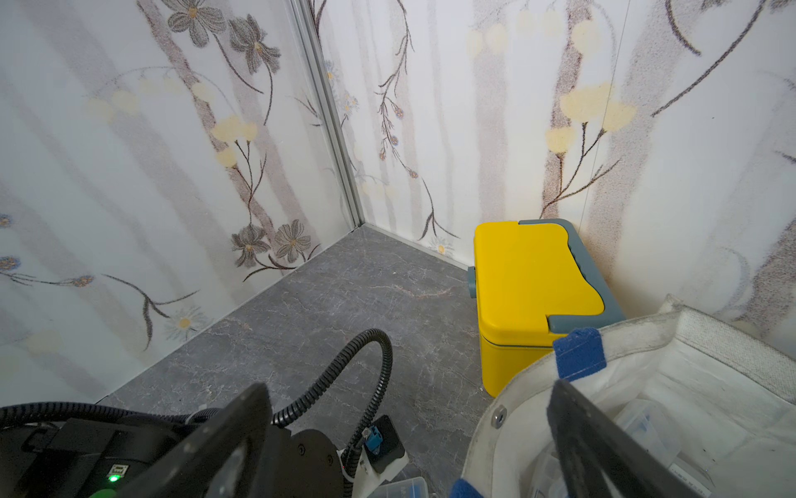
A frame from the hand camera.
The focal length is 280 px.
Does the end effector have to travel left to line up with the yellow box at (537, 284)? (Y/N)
N.

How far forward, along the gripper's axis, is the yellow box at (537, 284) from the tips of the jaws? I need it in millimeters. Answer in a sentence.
The remaining forward travel before the fingers are even with the yellow box at (537, 284) is 246 mm.

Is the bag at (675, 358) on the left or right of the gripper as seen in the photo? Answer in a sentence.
From the hand's current position, the bag at (675, 358) is to the right.

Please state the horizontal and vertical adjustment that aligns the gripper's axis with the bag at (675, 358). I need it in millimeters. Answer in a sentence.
It's 215 mm to the right and 89 mm down in the gripper's frame.

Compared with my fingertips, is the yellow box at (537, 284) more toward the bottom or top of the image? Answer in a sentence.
The yellow box at (537, 284) is closer to the top edge than the fingertips.

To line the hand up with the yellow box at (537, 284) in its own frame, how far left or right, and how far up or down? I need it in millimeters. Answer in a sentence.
The gripper should go 174 mm to the right and 124 mm down.

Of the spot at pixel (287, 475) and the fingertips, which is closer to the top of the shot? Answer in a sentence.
The fingertips are closer to the top edge than the spot at pixel (287, 475).

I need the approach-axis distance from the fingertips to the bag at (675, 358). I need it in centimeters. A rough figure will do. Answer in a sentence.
Along the tool axis, the bag at (675, 358) sits beyond the tool tip by 10 cm.

